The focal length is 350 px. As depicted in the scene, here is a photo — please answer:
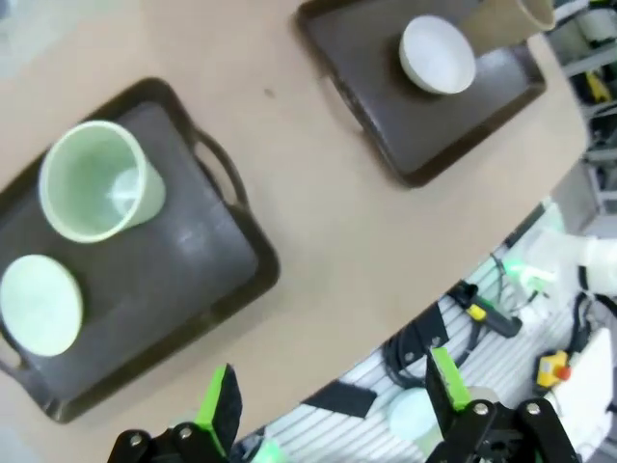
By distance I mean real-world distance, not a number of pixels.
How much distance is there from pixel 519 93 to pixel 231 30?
50.2 cm

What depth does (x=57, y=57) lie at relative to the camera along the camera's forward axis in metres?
0.320

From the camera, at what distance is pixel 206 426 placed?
3.71 inches

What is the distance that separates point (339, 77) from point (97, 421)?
0.568 metres

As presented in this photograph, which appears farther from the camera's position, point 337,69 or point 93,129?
point 337,69

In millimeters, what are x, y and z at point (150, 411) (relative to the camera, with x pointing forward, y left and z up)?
(398, 203, -230)

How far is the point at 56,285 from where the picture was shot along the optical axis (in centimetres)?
32.1

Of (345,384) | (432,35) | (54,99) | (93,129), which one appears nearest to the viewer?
(93,129)

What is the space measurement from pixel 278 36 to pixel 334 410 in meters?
0.633

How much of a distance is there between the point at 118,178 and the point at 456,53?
0.487 metres

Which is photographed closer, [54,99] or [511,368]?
[54,99]

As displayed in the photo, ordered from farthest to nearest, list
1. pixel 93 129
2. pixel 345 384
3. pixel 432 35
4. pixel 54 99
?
pixel 345 384, pixel 432 35, pixel 54 99, pixel 93 129

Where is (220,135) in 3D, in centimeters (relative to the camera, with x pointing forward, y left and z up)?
(40.7, 10.1, 12.6)

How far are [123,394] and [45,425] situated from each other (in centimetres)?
14.5

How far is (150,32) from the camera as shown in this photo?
1.188 feet

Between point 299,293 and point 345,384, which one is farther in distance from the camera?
point 345,384

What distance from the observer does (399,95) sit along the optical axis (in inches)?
18.00

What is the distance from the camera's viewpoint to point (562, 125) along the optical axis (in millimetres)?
587

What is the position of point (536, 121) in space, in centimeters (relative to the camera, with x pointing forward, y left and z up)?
(55.9, -46.4, 23.4)

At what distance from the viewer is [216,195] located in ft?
1.346

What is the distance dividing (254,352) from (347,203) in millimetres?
237

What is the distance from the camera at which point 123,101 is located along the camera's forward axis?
356mm

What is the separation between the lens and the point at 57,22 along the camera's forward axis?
31.1 cm
